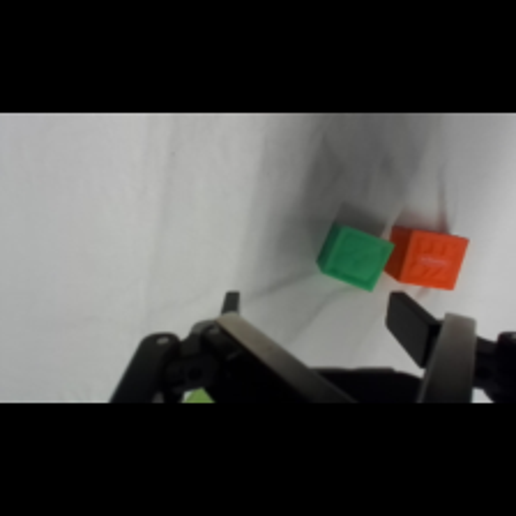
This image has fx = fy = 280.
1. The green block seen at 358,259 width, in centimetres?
The green block seen at 358,259: about 6.6 centimetres.
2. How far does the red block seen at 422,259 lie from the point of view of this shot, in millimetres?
288 millimetres.
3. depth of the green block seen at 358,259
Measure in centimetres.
Estimated at 30.5 centimetres.
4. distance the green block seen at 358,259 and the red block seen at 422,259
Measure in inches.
Somewhere around 2.5 inches.
